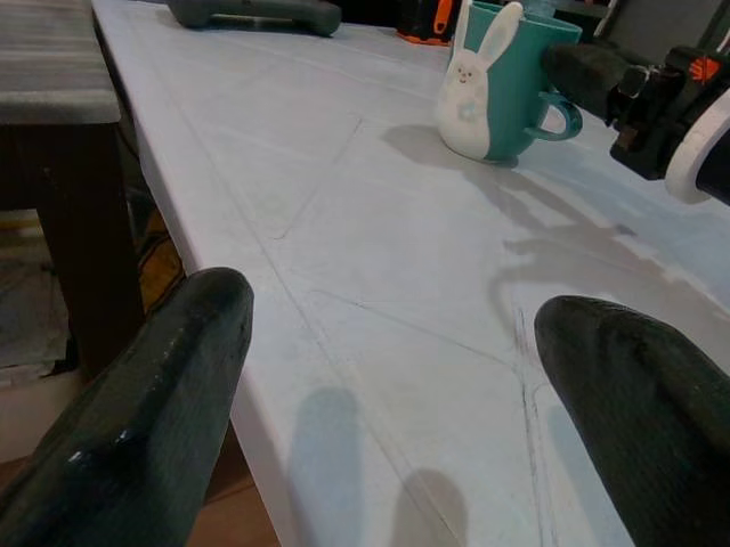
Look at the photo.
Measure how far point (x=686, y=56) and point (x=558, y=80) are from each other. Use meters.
0.073 meters
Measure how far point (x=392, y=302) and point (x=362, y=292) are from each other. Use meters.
0.015 meters
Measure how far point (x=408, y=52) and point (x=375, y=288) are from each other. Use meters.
0.519 meters
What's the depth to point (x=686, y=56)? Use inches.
8.9 inches
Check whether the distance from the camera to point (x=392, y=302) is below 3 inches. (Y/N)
N
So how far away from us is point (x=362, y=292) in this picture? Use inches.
8.3 inches
